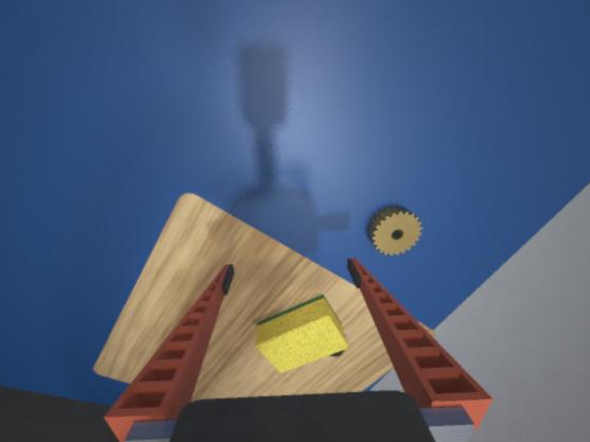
### What's the z-distance of the sponge at (300, 334) from the camera? Roughly is fine. Use a full sentence.
The image puts the sponge at (300, 334) at a depth of 28cm.

### If you measured from the camera, would the gear at (392, 222) or point (258, 108) be closer? Use a full sentence.
When the gear at (392, 222) and point (258, 108) are compared by distance to the camera, the closer is point (258, 108).

### Camera-to-point (227, 216) range? Roughly is fine. Use a full sentence.
The scene depth at point (227, 216) is 26cm.

### Distance of the gear at (392, 222) relative to point (227, 216)? Roughly is fine. Use a full sentence.
Between point (227, 216) and the gear at (392, 222), the distance is 18cm.

### I need the actual distance from point (258, 108) to the sponge at (300, 334), not the on-screen one. Roughly is fine. Use a full sentence.
Point (258, 108) and the sponge at (300, 334) sit about 26cm from each other.

